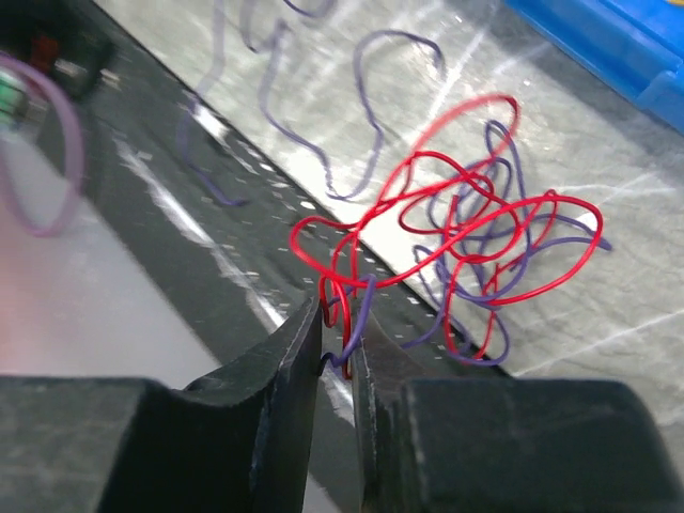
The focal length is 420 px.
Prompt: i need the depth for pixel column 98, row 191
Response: 12.3 inches

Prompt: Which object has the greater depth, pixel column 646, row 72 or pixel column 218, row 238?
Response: Pixel column 218, row 238

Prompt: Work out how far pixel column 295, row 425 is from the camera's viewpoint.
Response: 3.4 inches

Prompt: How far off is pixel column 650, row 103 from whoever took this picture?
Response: 5.6 inches

